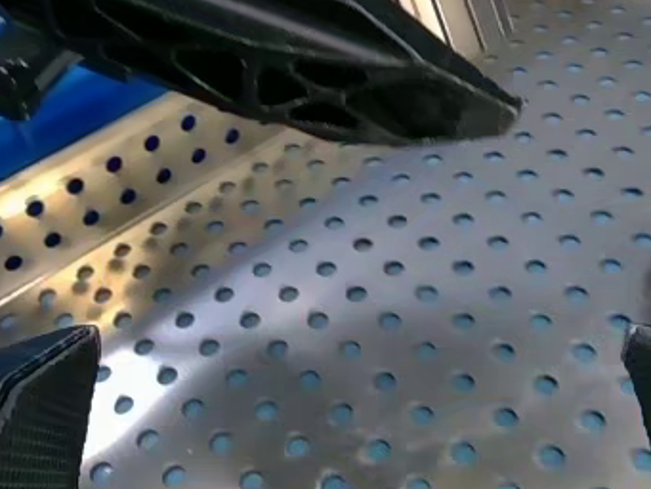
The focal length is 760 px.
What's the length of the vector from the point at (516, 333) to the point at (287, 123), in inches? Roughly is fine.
5 in
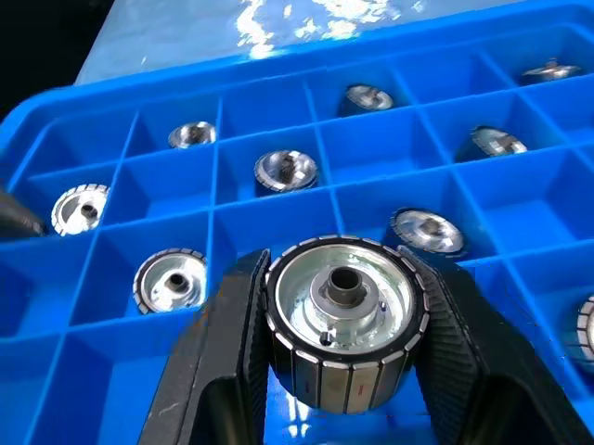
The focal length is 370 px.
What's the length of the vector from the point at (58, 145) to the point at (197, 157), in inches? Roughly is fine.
4 in
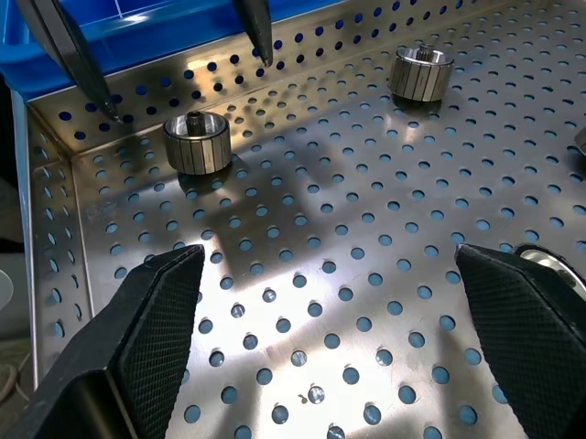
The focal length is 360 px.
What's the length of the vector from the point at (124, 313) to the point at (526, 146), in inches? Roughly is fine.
8 in
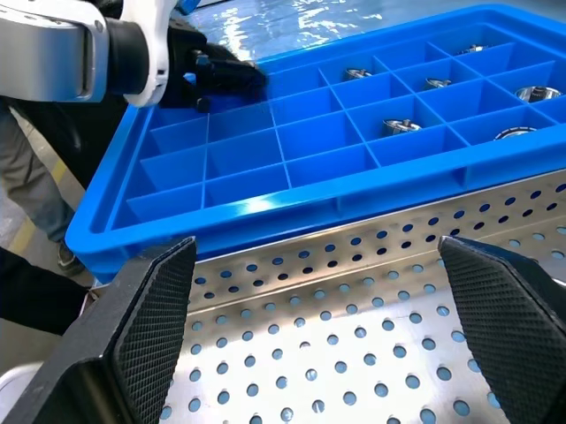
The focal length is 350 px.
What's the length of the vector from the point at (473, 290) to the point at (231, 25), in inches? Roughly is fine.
30 in
